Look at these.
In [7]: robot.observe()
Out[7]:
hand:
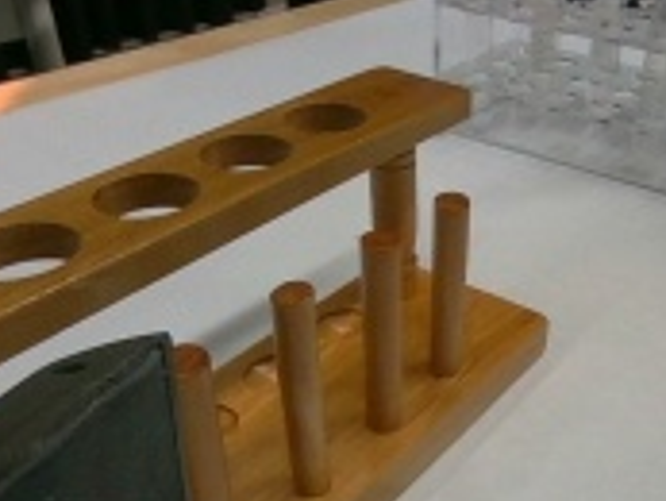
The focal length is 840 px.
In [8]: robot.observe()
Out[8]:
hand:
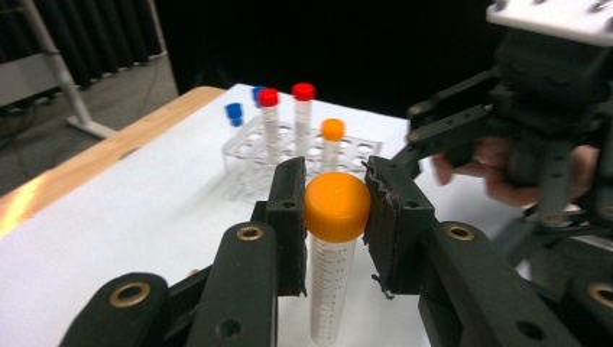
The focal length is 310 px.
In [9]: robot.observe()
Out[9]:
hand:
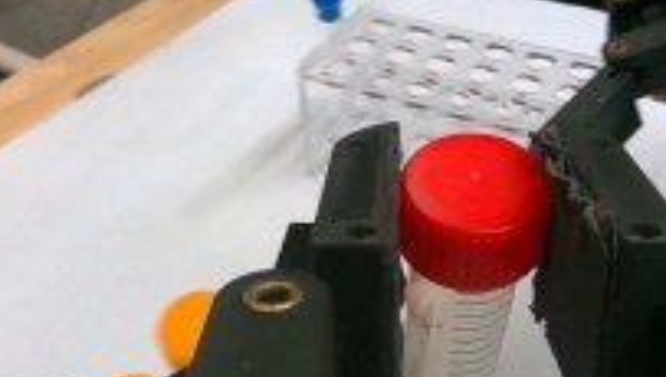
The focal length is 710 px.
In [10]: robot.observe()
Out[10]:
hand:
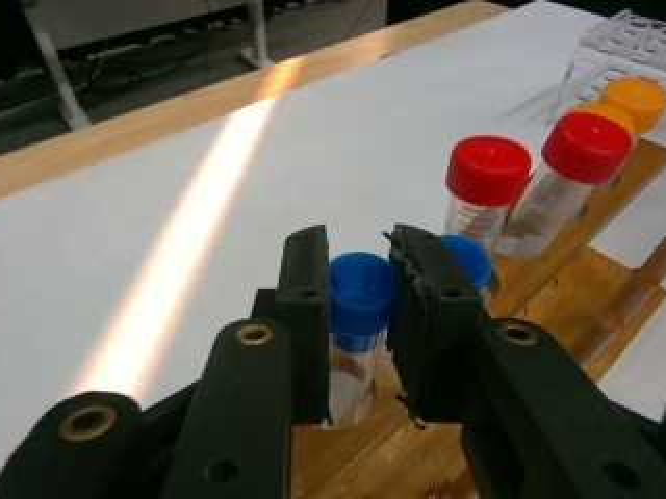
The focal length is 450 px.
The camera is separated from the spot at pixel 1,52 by 1693 mm.
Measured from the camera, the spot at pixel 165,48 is 1988 mm away.
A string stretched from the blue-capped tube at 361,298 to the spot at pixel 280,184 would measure 243 mm.
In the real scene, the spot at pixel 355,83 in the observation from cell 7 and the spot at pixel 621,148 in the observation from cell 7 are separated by 179 mm, point to point.
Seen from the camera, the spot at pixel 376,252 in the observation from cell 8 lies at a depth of 89 mm.
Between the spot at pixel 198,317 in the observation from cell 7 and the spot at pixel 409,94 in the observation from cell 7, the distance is 114 mm.
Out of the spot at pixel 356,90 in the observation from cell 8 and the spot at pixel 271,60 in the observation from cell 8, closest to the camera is the spot at pixel 356,90 in the observation from cell 8.
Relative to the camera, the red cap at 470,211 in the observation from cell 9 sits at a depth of 88 mm.
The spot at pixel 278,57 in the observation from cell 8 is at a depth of 1156 mm.
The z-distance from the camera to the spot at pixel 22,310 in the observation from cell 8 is 266 mm.
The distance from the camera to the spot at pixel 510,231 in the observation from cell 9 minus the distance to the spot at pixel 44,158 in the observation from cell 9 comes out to -365 mm.
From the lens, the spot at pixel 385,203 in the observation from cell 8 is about 83 mm away.
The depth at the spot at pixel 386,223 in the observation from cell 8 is 82 mm.
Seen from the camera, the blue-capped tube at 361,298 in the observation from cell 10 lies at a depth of 92 mm.
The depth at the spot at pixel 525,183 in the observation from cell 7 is 393 mm.
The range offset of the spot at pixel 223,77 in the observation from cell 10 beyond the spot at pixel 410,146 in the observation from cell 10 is 1449 mm.
